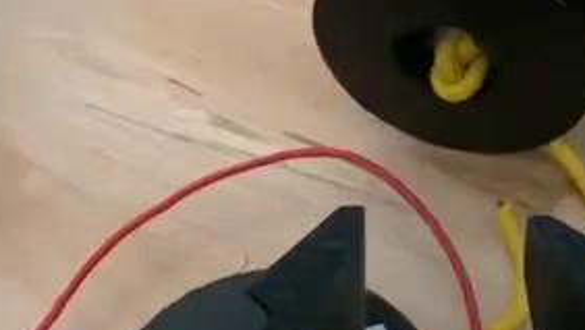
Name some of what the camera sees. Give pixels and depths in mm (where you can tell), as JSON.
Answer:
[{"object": "black spool", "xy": [467, 5], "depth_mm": 136}, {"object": "yellow cord", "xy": [519, 268]}]

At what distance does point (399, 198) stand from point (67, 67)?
0.425ft

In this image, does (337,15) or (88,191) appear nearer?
(337,15)

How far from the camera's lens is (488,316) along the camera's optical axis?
150mm

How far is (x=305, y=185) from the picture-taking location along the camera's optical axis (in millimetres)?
185

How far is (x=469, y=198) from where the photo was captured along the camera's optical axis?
16.8 cm

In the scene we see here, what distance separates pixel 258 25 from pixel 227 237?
0.08 metres

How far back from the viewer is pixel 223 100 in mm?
211

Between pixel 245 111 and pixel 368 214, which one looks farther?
pixel 245 111

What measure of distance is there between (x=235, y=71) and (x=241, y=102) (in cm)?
1.4

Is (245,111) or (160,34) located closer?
(245,111)

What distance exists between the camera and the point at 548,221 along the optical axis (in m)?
0.10

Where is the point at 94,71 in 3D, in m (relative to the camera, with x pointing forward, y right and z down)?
(0.234, -0.065, -0.032)

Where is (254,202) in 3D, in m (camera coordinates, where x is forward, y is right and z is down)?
(0.186, -0.010, 0.010)

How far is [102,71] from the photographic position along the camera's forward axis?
233mm

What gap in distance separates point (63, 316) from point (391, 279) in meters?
0.08

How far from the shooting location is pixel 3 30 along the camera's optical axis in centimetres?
26.1

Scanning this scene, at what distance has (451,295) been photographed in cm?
15.6
